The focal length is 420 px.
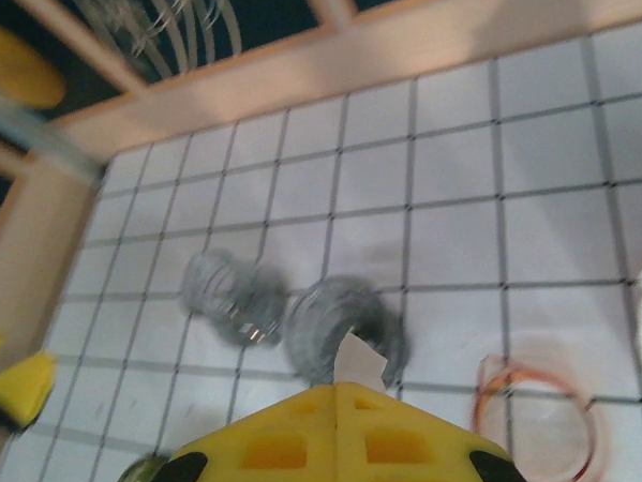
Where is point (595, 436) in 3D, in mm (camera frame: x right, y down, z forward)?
(219, 156, 328)

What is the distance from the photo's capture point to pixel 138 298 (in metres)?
0.64

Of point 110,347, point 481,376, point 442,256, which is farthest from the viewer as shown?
point 110,347

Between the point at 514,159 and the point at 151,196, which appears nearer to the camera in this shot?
the point at 514,159

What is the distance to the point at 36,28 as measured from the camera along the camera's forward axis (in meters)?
0.58

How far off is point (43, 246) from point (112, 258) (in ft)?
0.58

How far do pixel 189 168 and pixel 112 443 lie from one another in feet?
1.39

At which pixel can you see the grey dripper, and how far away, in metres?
[304,327], 0.408 metres

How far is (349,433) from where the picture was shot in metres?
0.07

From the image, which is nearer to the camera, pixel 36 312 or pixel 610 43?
pixel 610 43

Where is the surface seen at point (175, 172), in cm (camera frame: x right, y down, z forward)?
(-24.8, -11.6, 72.5)

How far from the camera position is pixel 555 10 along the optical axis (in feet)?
1.53

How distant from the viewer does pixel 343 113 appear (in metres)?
0.60

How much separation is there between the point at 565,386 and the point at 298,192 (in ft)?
1.25

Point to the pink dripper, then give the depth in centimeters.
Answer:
[540, 418], 34.9 centimeters

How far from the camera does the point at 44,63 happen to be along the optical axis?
0.64 metres

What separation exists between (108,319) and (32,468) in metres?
0.22

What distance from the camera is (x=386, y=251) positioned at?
1.581ft

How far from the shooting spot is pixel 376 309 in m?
0.38

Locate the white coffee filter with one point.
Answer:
[360, 362]
